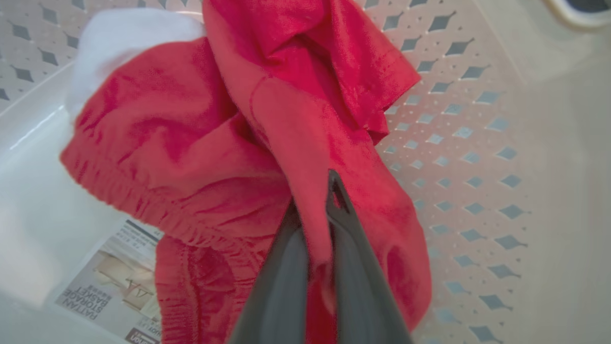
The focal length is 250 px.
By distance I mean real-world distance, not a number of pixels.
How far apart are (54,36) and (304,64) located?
4.03 inches

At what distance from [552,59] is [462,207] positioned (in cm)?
7.3

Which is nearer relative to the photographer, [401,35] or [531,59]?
[531,59]

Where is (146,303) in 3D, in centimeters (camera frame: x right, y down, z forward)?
(-8.4, 7.0, 13.2)

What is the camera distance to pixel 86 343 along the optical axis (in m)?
0.12

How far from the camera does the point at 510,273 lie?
9.8 cm

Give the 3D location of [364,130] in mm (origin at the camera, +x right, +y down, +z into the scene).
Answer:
(32, -22, 131)

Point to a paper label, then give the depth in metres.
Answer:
(115, 289), 0.129 metres

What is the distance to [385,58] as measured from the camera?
0.11m

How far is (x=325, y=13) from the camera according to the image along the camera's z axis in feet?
0.35

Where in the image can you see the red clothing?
[191, 141]

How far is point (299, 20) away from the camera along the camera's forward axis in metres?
0.11

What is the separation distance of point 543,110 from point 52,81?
202 mm

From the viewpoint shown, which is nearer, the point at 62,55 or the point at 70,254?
the point at 62,55

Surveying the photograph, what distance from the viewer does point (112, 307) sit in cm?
12.9

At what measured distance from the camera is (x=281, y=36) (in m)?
0.11

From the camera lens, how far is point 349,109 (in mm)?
123

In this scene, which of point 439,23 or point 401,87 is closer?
point 439,23

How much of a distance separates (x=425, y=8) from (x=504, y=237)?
10.2cm

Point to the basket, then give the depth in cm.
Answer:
(470, 116), 10.9 cm
